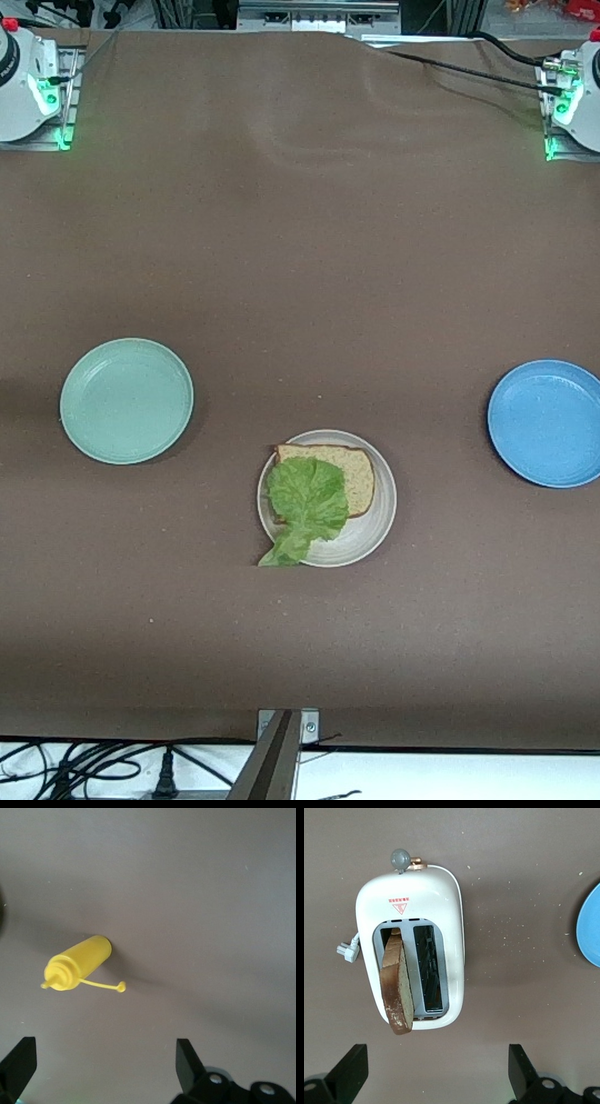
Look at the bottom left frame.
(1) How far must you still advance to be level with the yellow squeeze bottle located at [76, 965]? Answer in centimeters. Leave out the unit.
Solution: 14.4
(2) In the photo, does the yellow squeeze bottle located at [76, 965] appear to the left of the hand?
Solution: Yes.
